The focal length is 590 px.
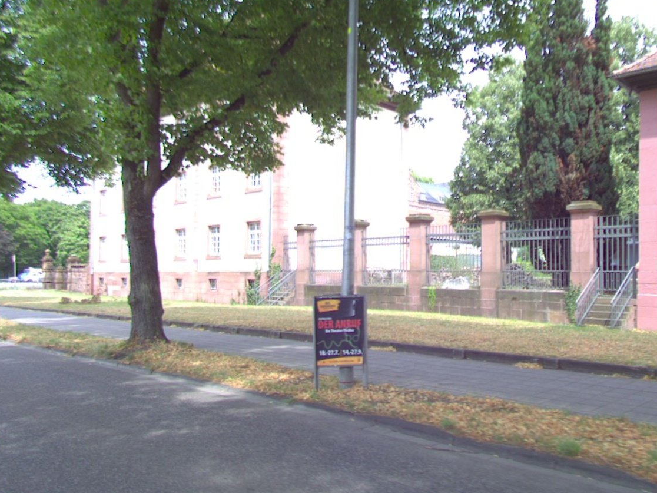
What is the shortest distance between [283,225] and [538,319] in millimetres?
14543

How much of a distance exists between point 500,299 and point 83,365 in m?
13.3

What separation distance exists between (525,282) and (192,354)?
15763 millimetres

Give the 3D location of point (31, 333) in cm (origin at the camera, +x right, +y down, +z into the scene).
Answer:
(-803, 234, 1710)

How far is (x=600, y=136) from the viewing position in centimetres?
1813

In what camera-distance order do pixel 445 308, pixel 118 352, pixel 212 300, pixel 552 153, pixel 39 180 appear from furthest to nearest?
pixel 212 300 → pixel 39 180 → pixel 445 308 → pixel 552 153 → pixel 118 352

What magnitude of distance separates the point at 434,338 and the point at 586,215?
8.29m

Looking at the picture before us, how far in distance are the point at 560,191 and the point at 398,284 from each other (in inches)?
439

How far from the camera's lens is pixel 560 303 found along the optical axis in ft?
58.6

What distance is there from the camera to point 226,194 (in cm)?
3282

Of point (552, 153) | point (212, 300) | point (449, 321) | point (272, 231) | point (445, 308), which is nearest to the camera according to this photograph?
point (449, 321)

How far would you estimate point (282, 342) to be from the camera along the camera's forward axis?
44.1 ft

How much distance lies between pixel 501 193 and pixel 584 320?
23.1m

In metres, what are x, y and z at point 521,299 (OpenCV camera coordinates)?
(6.43, 1.71, 18.92)

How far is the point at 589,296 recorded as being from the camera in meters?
16.8

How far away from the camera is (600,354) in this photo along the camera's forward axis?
29.8 feet

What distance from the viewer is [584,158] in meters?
18.1

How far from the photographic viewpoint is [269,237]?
2970 centimetres

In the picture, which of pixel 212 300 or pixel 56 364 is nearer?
pixel 56 364

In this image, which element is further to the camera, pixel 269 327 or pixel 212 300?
pixel 212 300

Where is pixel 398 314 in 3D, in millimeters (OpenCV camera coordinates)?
(2512, 2346, 20723)

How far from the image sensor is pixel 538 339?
11675 millimetres
